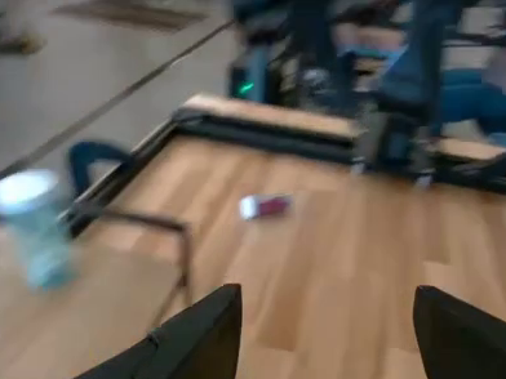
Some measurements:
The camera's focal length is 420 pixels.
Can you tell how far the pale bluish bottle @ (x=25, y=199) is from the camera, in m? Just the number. 0.20
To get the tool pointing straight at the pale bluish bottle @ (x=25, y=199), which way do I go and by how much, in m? left: 0.14, up: 0.00
